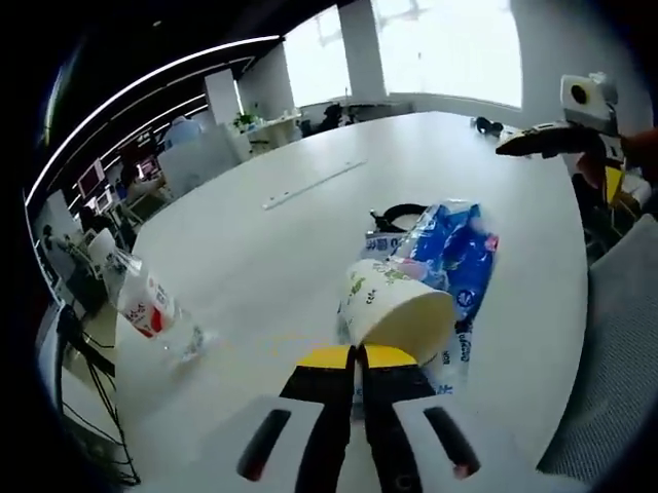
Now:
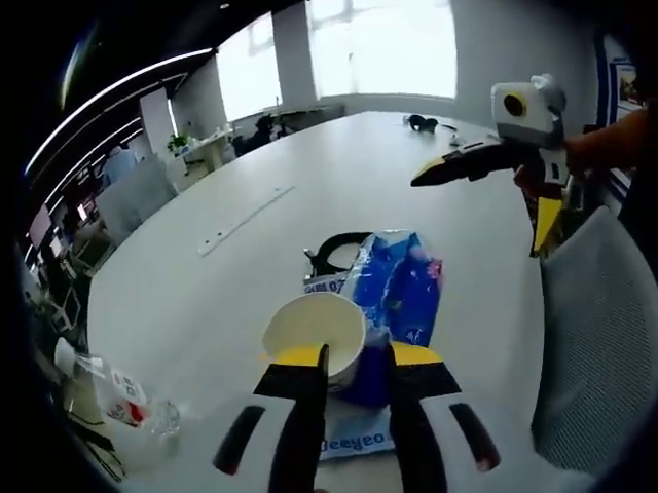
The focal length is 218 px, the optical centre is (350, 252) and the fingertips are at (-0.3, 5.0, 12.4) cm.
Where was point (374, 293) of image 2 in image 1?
[433, 251]
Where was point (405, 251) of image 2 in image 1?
[465, 219]
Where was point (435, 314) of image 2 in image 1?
[487, 283]
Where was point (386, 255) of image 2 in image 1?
[447, 222]
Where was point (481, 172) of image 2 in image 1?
[552, 151]
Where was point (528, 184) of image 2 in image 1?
[589, 167]
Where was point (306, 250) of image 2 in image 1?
[372, 210]
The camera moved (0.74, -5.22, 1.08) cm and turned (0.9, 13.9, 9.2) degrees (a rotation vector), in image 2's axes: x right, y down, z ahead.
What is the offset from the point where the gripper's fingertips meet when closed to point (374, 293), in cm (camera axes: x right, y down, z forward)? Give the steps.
In image 1: (433, 251)
Lens distortion: small
Without the rotation = (433, 251) rotated by (-0.9, -13.9, -9.2) degrees = (376, 246)
Disparity in y = 246 − 293 = -47 px
Pixels from centre = 246 − 252 = -6 px
Depth = (focal length × move down − pixels from centre × move ahead) / disparity = (218 × (-5.22) − (-6) × 1.08) / (-47) = (-1137.96 − (-6.48)) / (-47) = -1131.48 / (-47) = 24.1 cm
Right of the camera ≈ 2.8 cm
Down from the camera ≈ 4.5 cm
From the fingertips = (right, down, depth) − fingertips = (2.8, 4.5, 24.1) − (-0.3, 5.0, 12.4) = (3.1, -0.5, 11.7) cm
Between the fingers? no
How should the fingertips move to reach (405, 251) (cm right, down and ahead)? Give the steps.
In image 1: (465, 219)
Lens distortion: too large to triangulate
Depth ≈ 24.5 cm
Right of the camera ≈ 6.4 cm
Down from the camera ≈ -0.2 cm
From the fingertips = (right, down, depth) − fingertips = (6.4, -0.2, 24.5) − (-0.3, 5.0, 12.4) = (6.7, -5.2, 12.1) cm
Between the fingers? no
